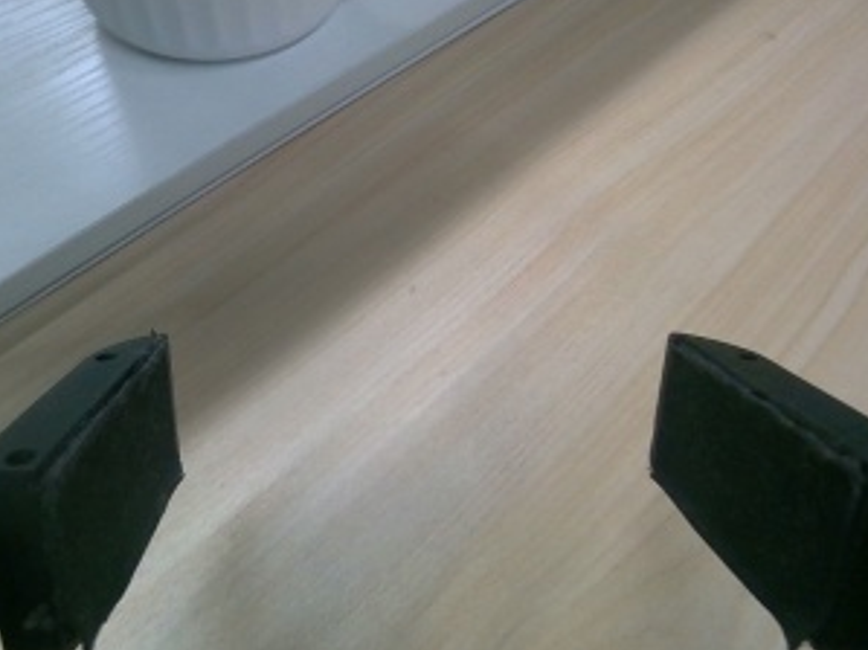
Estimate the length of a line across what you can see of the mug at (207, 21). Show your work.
Physical span ≈ 6.3 cm
Edges: (97, 21), (323, 21)
Span in the image = 323 - 97 = 226 px
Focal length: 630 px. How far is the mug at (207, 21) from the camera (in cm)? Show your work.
Depth = focal length × physical span / span in the image = 630 × 6.3 / 226 = 17.6 cm
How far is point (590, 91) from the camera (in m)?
0.205
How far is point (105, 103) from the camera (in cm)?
17.1
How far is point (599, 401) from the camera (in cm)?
14.9
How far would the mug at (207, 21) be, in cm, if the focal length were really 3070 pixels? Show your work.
Depth = focal length × physical span / span in the image = 3070 × 6.3 / 226 = 85.6 cm
